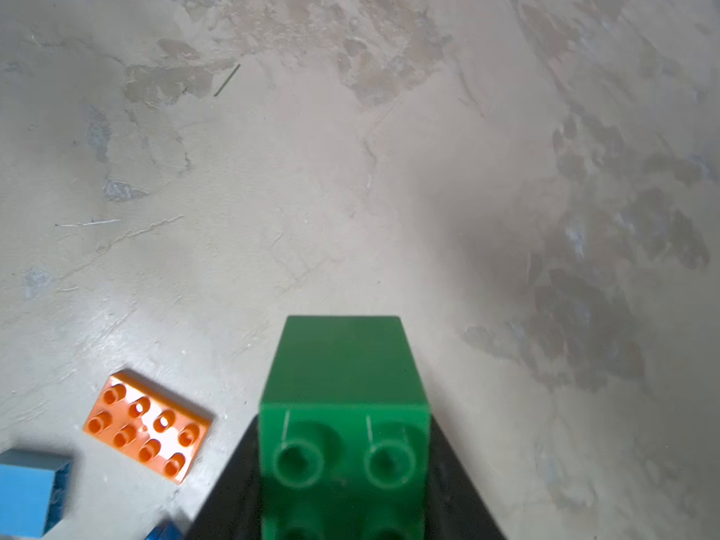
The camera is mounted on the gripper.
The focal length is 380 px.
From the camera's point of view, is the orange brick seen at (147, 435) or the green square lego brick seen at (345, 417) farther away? orange brick
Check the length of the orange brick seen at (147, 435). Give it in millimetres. 62
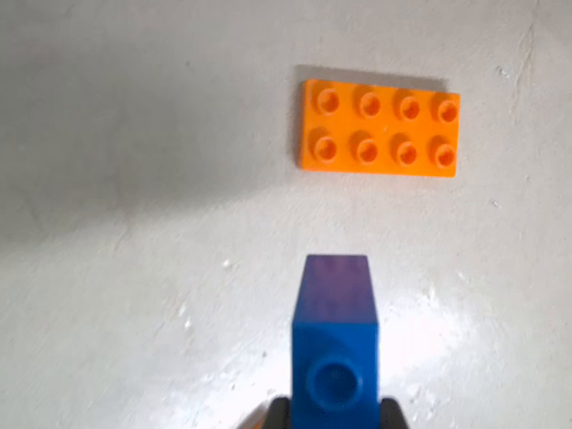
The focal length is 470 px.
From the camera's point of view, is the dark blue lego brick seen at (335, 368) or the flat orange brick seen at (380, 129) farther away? flat orange brick
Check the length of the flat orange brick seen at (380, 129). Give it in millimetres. 63
